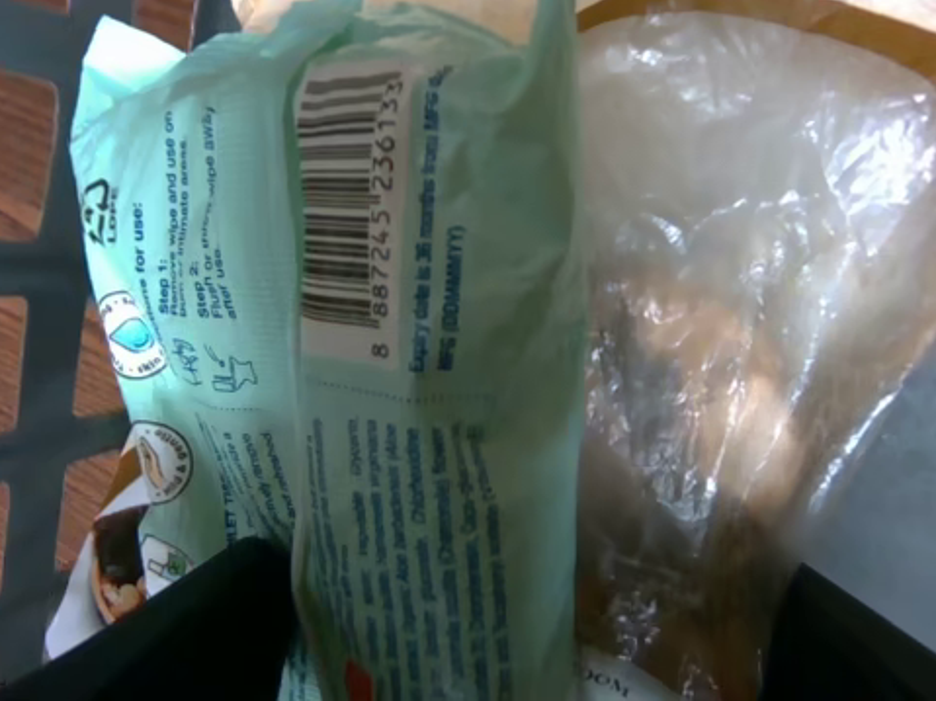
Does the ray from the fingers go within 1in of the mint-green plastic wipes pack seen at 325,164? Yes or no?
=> no
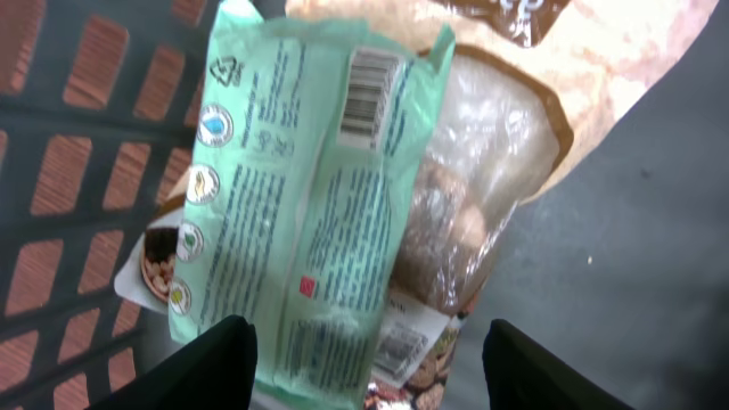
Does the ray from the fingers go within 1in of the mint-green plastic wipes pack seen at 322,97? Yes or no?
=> no
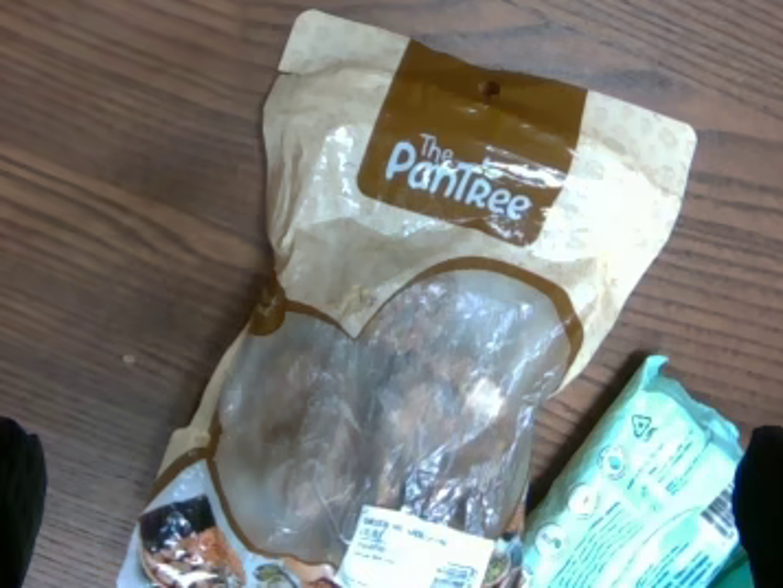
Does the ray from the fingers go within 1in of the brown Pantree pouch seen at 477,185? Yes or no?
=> no
